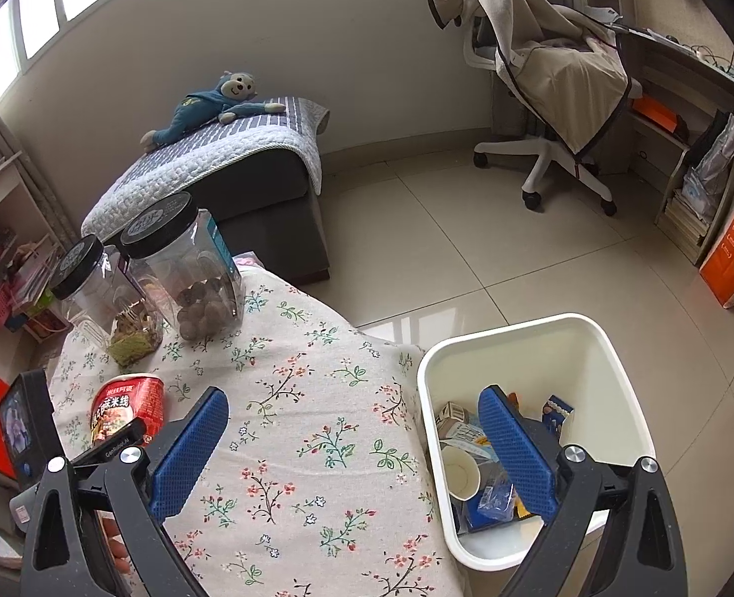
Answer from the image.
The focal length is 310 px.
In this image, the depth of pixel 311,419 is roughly 26.4 centimetres.
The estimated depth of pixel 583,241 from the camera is 74.1 centimetres.
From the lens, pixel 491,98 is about 105.7 centimetres away.
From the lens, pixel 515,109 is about 100.4 centimetres away.
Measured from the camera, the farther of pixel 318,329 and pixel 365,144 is pixel 365,144.
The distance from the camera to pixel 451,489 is 34.7 centimetres.
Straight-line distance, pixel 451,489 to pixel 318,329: 27.8 centimetres.
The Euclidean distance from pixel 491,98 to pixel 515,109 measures 12.6 centimetres.
